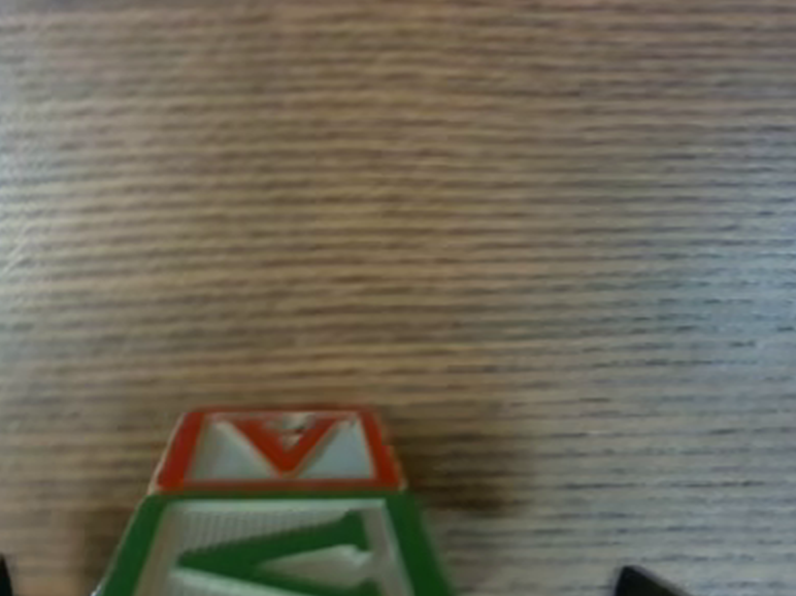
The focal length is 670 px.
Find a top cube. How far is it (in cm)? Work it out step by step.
Position in the image: (304, 448)
Endpoints: (168, 449), (390, 449)
Apparent size = 390 - 168 = 222 px
Physical size ~ 3.1 cm
Depth = focal length * physical size / apparent size = 670 * 3.1 / 222 = 9.4 cm
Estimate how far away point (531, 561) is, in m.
0.114
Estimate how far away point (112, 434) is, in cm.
10.7
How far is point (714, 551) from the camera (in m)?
0.115
